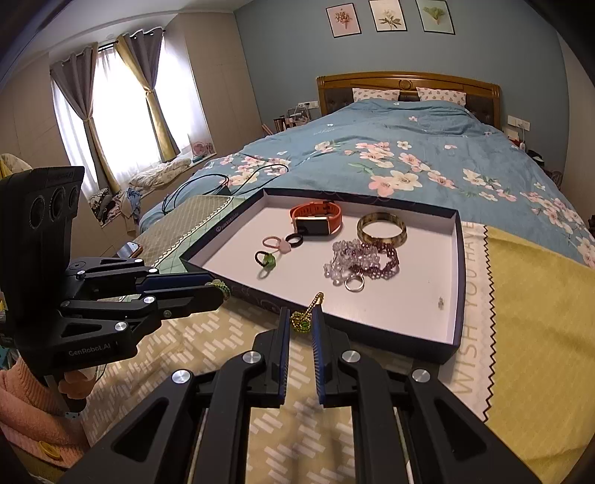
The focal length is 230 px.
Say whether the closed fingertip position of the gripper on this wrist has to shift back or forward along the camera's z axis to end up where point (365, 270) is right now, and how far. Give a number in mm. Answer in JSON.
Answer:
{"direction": "forward", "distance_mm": 97}

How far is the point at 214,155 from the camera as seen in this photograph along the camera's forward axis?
89.67 inches

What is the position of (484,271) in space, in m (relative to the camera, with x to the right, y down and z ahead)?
(0.204, 0.015, 0.190)

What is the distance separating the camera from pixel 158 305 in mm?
118

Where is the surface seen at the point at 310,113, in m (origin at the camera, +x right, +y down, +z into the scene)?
(0.131, -1.662, 2.252)

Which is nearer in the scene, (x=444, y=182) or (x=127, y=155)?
(x=444, y=182)

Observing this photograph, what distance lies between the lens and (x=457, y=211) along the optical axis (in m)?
0.230

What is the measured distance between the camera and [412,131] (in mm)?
949

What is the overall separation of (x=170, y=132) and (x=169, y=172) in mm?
601

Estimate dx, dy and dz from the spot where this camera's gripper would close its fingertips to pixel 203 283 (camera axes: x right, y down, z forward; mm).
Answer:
(-71, -18, 28)

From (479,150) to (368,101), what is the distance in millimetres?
1205

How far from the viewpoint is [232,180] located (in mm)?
836

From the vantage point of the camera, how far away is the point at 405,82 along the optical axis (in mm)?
1435

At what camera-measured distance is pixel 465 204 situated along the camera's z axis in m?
0.410

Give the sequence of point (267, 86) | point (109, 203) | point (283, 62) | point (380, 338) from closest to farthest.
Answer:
1. point (380, 338)
2. point (109, 203)
3. point (283, 62)
4. point (267, 86)

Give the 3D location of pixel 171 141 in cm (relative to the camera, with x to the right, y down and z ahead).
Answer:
(-143.3, -131.2, 203.6)

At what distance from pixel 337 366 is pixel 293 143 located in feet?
4.002

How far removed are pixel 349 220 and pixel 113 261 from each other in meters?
0.280

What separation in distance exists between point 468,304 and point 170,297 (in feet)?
0.807

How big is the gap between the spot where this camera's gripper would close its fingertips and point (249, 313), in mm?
104

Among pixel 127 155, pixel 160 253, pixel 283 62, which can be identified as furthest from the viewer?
pixel 283 62

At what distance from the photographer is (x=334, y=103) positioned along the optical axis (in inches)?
75.75

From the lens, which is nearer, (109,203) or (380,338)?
(380,338)

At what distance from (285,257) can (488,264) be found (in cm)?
24.5

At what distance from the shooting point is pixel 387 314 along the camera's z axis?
18.6 centimetres

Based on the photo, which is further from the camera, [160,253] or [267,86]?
[267,86]

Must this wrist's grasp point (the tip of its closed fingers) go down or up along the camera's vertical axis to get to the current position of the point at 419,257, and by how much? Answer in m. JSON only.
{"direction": "up", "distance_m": 0.037}
